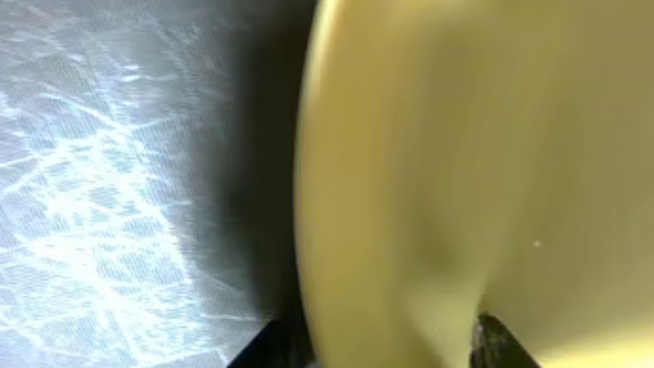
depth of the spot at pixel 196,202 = 9.1 centimeters
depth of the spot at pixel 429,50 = 7.8 centimeters
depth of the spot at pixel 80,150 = 8.9 centimeters
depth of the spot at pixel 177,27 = 8.2 centimeters
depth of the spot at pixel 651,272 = 9.0 centimeters
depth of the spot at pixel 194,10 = 8.1 centimeters
